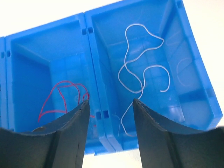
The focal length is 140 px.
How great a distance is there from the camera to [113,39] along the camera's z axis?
29.8 centimetres

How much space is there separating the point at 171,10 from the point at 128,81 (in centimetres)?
15.3

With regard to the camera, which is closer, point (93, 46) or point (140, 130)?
point (140, 130)

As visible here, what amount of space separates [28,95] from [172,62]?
283mm

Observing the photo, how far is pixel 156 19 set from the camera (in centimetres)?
25.7

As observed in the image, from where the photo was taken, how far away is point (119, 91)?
0.30 m

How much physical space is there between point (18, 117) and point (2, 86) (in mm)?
58

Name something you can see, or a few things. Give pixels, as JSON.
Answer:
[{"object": "loose red cable", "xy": [64, 82]}, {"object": "loose white cable", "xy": [156, 65]}]

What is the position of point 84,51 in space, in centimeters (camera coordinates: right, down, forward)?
(-4.3, -5.4, 21.2)

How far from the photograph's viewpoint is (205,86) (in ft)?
0.58

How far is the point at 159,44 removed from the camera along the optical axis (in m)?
0.30

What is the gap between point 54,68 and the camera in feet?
1.10

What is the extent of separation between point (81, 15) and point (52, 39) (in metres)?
0.08

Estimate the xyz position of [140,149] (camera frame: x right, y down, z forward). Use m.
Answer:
(0.024, 0.053, 0.114)

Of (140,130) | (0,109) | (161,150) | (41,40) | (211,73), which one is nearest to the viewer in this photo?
(161,150)

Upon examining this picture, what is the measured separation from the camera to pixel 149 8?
22.9 centimetres

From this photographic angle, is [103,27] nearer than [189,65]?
No

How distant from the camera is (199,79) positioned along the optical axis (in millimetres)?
185
